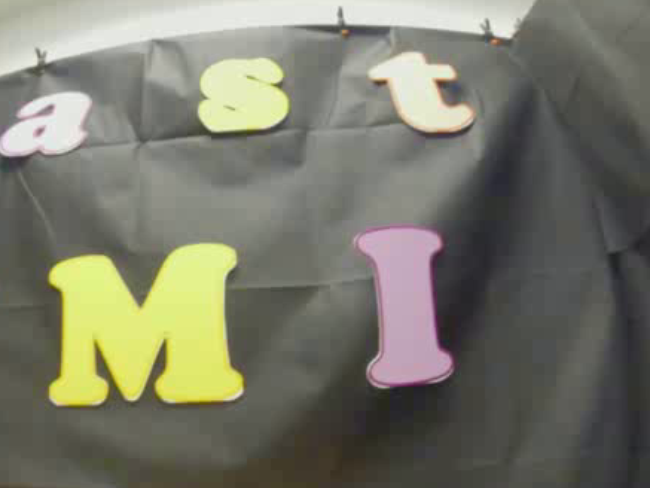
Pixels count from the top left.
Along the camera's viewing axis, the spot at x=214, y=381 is twenty-nine inches out.
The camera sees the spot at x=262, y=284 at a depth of thirty-three inches.
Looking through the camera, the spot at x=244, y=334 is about thirty-one inches away.
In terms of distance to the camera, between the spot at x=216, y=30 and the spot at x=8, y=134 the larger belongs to the spot at x=216, y=30.
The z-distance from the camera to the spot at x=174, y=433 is twenty-seven inches.
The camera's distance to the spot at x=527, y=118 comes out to forty inches.
